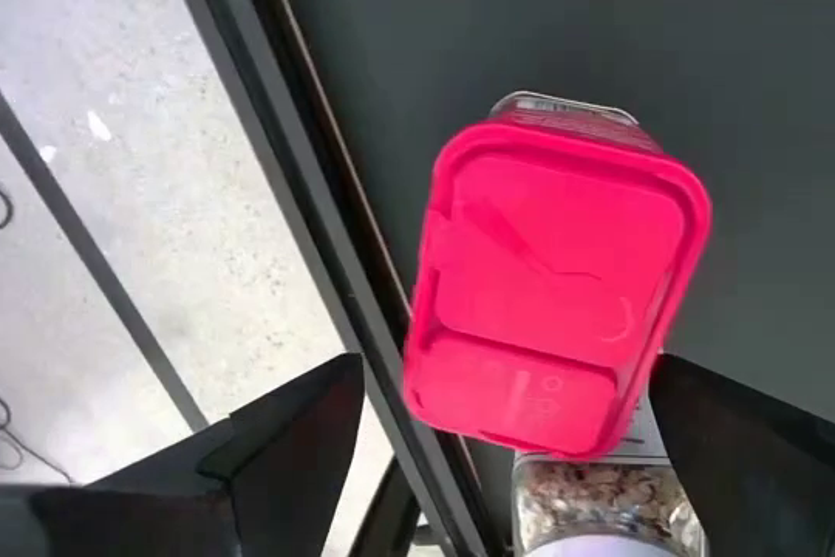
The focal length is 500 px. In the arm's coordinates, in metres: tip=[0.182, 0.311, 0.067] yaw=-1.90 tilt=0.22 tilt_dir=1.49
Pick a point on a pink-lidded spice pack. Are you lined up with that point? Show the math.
Pink-lidded spice pack: pixel (551, 294)
Where the gripper would land: (515, 371)
Gap right in the image ≈ 0.007 m
Gap up in the image ≈ 0.026 m
Image right, in the arm's axes = (cos(yaw), sin(yaw)) = (cos(-1.90), sin(-1.90)) = (-0.323, -0.946)
Image up, in the arm's axes = (-sin(yaw), cos(yaw)) = (0.946, -0.323)
Move = gap right × image right + gap up × image up = 0.007 × (-0.323, -0.946) + 0.026 × (0.946, -0.323) = (0.022, -0.015) m
Goal = tip + move = (0.182, 0.311) + (0.022, -0.015) = (0.204, 0.296) m
Length of the move = √(0.022² + (-0.015)²) = 0.027 m
Lined up (within 0.02 m)? 0.027 ≥ 0.02, so no
